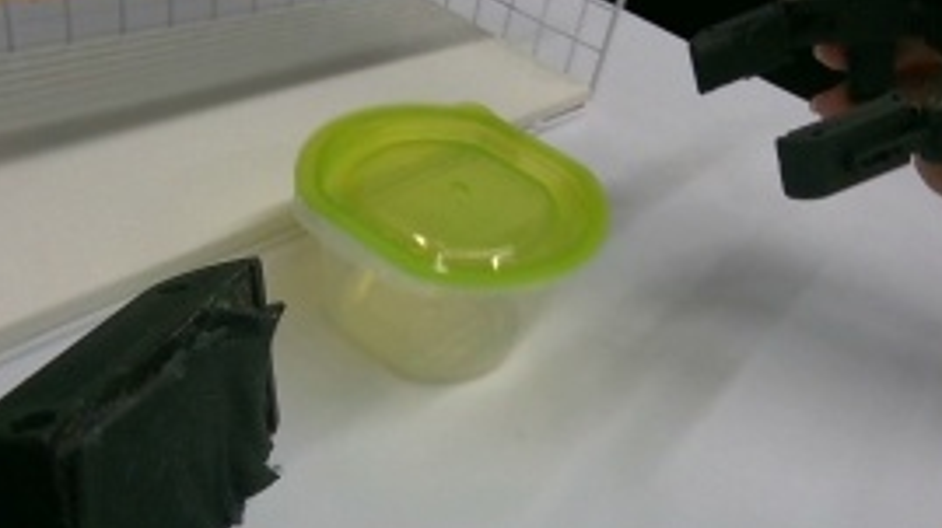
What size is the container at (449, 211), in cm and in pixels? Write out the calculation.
Actual size ~ 9.9 cm
Edges: (340, 326), (511, 127)
Size in the image = sqrt((511 - 340)**2 + (326 - 127)**2) = 262 px
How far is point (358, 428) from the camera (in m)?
0.247
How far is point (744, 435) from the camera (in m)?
0.291
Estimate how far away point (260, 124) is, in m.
0.343
